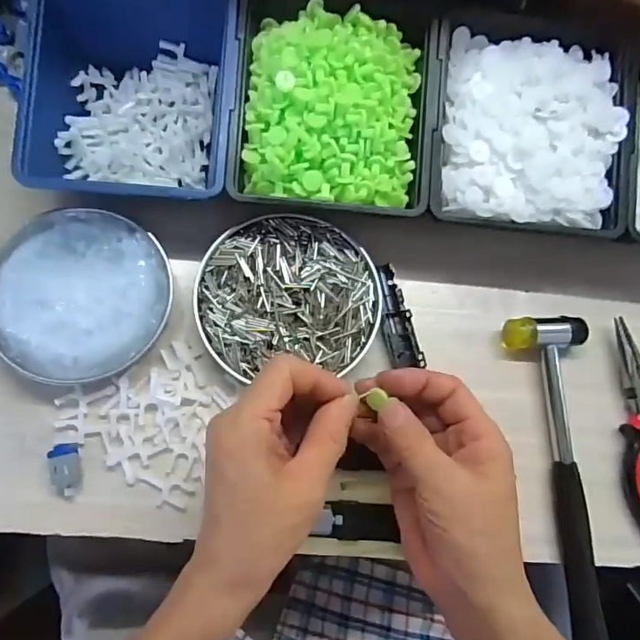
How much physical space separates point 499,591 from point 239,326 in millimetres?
223

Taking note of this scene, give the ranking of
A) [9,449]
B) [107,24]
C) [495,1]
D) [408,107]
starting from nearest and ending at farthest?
[9,449]
[408,107]
[107,24]
[495,1]

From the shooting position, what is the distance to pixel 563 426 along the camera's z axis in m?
0.373

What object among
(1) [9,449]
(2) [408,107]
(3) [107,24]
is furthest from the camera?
(3) [107,24]

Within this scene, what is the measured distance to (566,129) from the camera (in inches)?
14.33

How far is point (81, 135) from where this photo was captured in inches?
14.68

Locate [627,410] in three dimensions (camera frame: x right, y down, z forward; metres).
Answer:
(0.233, 0.069, 0.386)

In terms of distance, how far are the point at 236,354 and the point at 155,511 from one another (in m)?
0.123

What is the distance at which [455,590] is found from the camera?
259mm

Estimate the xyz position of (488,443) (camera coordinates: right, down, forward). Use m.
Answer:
(0.094, 0.070, 0.279)

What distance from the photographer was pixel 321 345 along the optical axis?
1.173ft

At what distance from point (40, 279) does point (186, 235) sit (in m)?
0.110

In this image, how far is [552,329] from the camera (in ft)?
1.257

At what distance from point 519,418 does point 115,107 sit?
0.405 meters

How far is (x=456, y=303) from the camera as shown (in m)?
0.402

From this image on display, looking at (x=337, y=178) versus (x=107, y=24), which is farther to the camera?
(x=107, y=24)

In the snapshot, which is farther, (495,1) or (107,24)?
(495,1)

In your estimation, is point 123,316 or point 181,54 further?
point 181,54

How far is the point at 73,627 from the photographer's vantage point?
0.456m

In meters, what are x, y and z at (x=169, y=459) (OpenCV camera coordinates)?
(-0.107, 0.099, 0.338)

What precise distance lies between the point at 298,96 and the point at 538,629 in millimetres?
355

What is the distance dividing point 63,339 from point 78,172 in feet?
0.451

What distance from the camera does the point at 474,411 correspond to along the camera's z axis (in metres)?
0.287
